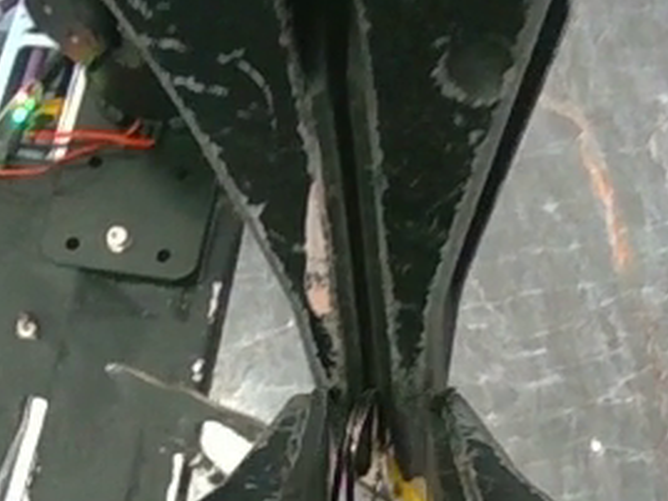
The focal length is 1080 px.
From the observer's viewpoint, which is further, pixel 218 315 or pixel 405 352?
pixel 218 315

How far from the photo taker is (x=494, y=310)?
0.455 meters

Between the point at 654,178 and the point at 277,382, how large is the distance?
0.190 m

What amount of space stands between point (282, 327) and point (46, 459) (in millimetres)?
109

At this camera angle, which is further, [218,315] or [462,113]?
[218,315]

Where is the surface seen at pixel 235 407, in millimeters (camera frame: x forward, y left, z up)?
(443, 40, -65)

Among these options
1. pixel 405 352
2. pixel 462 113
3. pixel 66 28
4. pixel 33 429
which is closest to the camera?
pixel 462 113

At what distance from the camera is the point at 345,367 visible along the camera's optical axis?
5.77 inches

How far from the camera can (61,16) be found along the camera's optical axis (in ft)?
1.294

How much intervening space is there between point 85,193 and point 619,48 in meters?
0.254

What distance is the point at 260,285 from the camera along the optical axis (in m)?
0.465

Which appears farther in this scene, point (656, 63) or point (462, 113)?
point (656, 63)

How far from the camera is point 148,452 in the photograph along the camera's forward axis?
0.436 metres

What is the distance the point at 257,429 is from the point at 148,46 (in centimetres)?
34.1

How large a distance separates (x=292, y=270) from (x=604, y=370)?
1.084ft

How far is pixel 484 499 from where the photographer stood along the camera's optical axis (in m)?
0.101

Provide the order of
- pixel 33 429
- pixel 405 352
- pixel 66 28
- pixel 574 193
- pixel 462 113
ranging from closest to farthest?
pixel 462 113 → pixel 405 352 → pixel 66 28 → pixel 33 429 → pixel 574 193

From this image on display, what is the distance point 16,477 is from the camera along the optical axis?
433 millimetres

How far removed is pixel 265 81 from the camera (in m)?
0.113

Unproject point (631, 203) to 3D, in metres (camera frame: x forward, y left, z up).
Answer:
(0.472, -0.132, 0.021)

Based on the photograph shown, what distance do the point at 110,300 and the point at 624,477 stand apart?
225mm

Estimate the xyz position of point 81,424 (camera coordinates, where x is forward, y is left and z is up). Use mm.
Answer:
(441, 102, -71)

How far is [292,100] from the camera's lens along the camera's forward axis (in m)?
0.115
